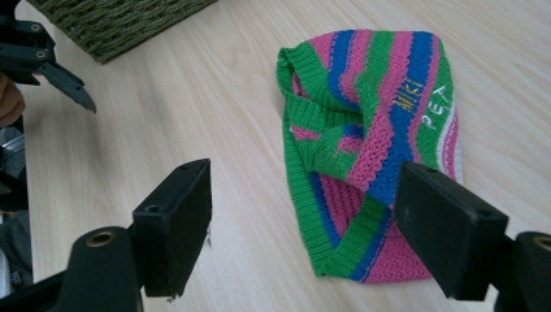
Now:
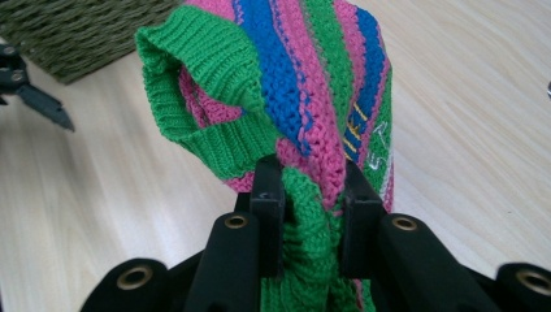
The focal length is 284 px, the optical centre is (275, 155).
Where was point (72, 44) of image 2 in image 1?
[107, 21]
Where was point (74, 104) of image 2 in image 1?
[109, 84]
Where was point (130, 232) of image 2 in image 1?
hidden
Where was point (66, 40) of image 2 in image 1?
[102, 17]
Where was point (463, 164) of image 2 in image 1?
[539, 137]
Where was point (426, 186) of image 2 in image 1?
[489, 163]
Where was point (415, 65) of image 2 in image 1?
[474, 26]
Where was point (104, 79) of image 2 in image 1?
[137, 58]
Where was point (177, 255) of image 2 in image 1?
hidden
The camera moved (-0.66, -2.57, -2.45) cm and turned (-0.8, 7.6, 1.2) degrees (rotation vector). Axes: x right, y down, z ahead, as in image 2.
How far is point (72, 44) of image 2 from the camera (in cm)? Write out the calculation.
In image 1: (107, 21)
Lens distortion: small
With the camera's turn undone = (107, 21) rotated by (0.8, -7.6, -1.2) degrees = (47, 7)
Shift in y = 7 - 44 = -37 px
Pixels from centre = 7 - 155 = -148 px
Depth = (focal length * move down - pixels from centre * move ahead) / shift = (284 * (-2.57) - (-148) * (-2.45)) / (-37) = (-729.88 - 362.6) / (-37) = -1092.48 / (-37) = 29.5 cm
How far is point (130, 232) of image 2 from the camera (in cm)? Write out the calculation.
In image 1: hidden, so can't triangulate
Estimated depth ≈ 24.9 cm
